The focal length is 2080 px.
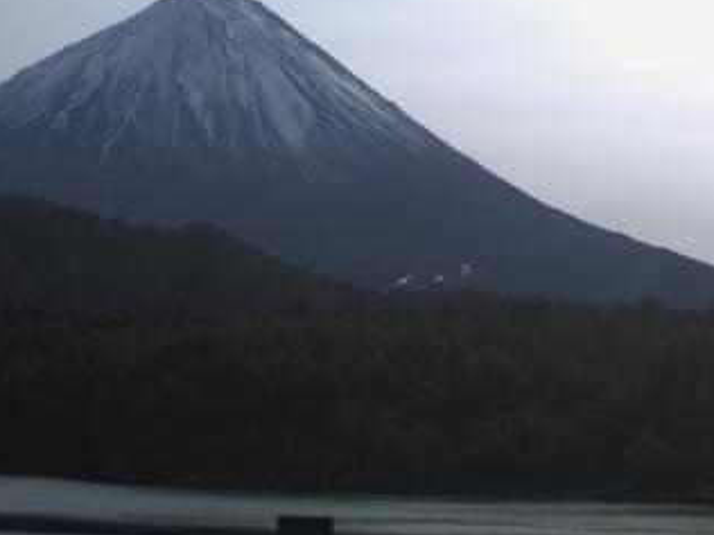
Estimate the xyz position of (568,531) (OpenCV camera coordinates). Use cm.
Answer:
(626, 783, 6161)

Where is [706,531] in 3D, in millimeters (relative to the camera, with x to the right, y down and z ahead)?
(10458, 7916, 62207)

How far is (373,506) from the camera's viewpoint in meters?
77.0

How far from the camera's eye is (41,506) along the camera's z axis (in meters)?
68.7

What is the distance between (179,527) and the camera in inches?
2341

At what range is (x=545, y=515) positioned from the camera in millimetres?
72130

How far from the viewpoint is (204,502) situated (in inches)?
3056

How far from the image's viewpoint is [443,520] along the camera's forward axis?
223 feet

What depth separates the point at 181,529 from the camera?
192ft

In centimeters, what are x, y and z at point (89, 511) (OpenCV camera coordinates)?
(-870, 792, 6778)

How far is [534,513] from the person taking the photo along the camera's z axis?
74.3 m

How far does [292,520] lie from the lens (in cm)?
1923
